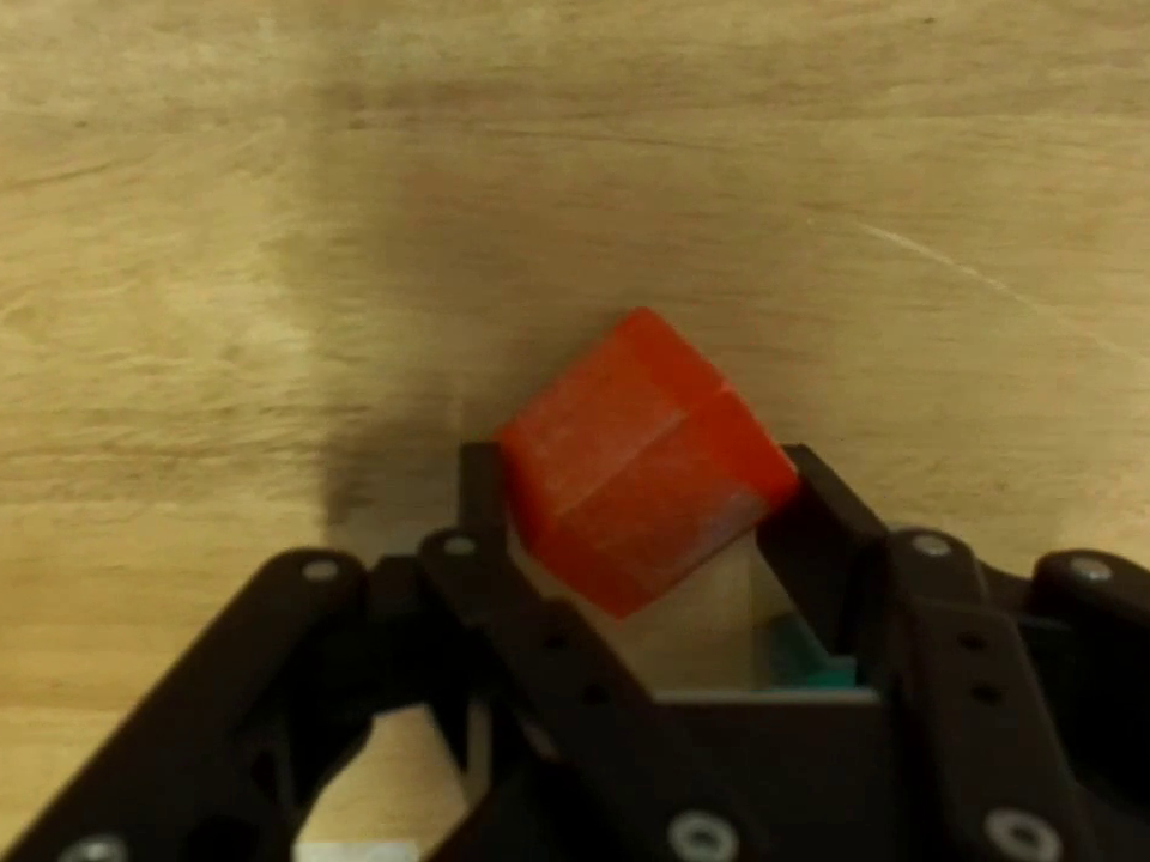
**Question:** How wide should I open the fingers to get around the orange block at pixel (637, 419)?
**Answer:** About 4.3 centimetres.

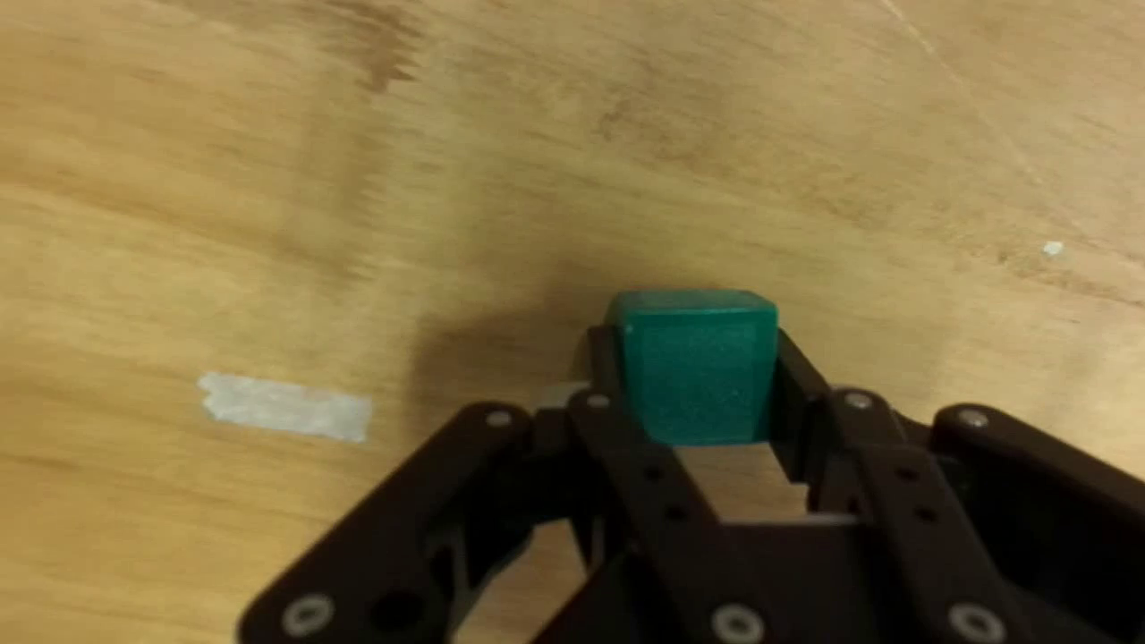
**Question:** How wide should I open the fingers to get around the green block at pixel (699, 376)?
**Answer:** About 3.5 centimetres.

